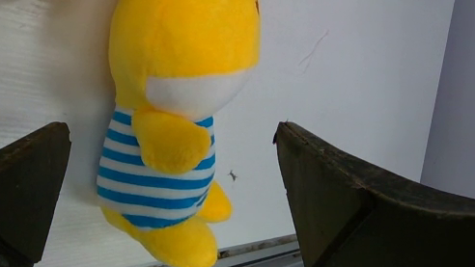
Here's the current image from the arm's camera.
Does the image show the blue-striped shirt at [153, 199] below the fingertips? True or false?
true
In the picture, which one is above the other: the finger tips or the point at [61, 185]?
the finger tips
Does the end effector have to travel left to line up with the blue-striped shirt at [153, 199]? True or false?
true
